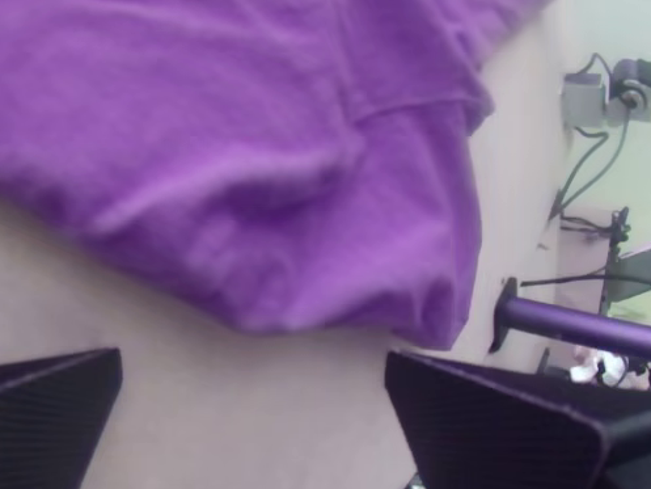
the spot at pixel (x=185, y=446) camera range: 132 mm.
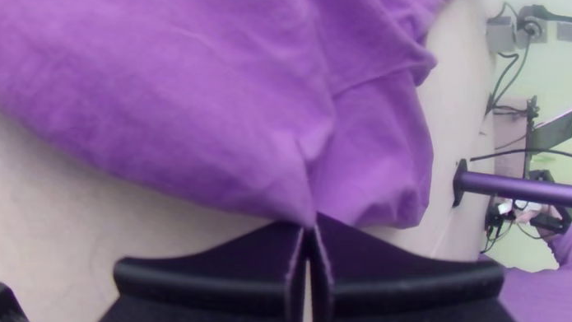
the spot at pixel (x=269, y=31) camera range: 112 mm.
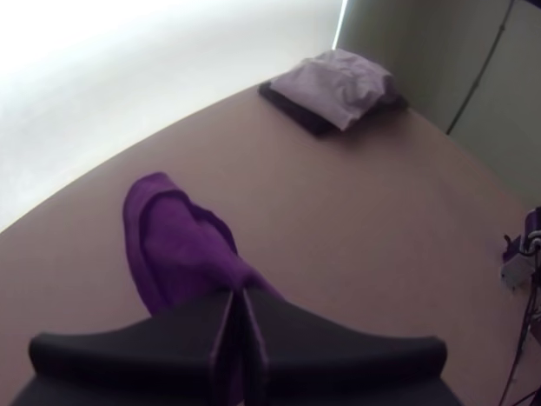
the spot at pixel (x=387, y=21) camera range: 1279 mm.
